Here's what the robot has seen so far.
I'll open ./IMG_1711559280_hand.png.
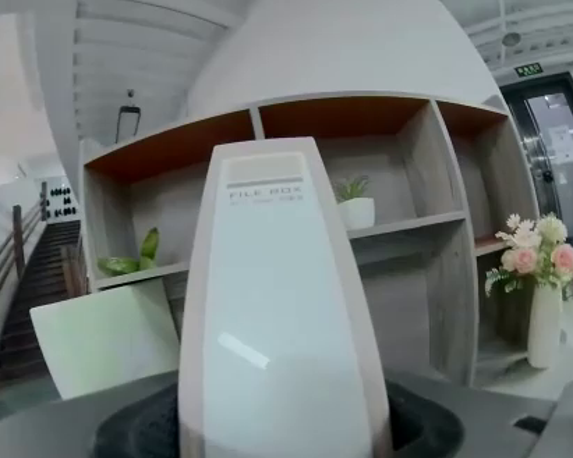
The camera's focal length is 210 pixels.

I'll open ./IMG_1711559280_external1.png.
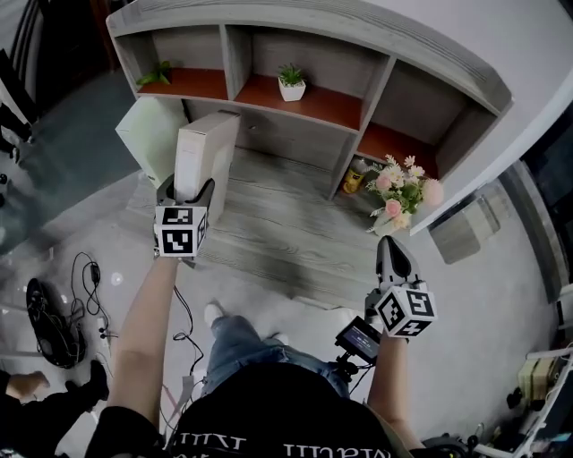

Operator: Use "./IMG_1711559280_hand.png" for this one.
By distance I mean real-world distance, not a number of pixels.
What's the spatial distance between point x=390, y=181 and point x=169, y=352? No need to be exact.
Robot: 56 cm.
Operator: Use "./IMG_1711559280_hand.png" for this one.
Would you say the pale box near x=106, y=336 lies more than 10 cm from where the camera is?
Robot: Yes.
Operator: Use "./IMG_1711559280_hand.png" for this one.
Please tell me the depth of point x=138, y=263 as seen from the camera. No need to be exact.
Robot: 33 cm.
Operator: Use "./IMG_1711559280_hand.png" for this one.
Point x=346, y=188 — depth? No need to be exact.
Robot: 33 cm.
